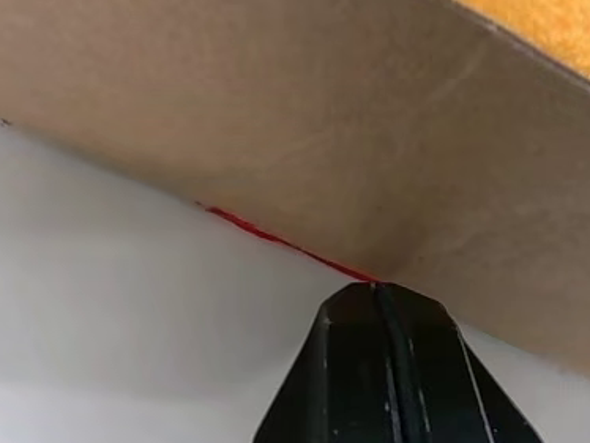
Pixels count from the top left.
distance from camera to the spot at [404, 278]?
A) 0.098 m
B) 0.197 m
A)
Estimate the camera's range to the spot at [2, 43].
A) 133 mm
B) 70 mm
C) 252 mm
B)
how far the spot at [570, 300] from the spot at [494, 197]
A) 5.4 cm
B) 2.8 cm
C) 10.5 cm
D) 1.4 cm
B)
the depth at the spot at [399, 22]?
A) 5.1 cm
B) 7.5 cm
A)
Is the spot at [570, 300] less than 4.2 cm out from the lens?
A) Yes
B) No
B)
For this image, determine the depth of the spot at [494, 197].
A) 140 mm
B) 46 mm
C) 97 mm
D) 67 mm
D)
